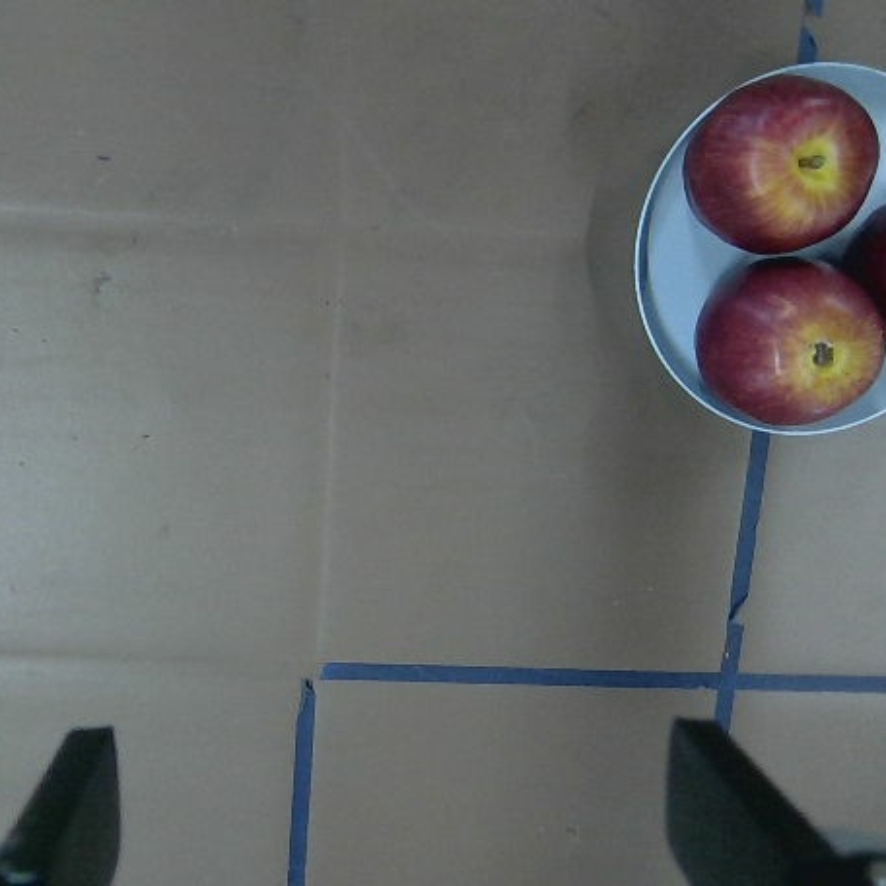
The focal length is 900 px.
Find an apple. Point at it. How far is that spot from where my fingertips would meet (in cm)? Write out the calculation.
Where the fingertips would meet: at (389, 751), depth ≈ 16.0 cm
Apple: at (780, 162), depth ≈ 38.9 cm
Ahead = object depth - fingertip depth = 38.9 - 16.0 = 22.9 cm
Right of the fingertips ≈ 18.5 cm
Down from the fingertips ≈ -16.9 cm
Distance = √(ahead² + right² + down²) = √(22.9² + 18.5² + (-16.9)²) = 33.9 cm
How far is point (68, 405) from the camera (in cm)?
46.4
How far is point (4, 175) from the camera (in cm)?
44.4
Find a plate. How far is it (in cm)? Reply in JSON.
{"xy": [681, 255], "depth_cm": 45.8}
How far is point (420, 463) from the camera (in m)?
0.48
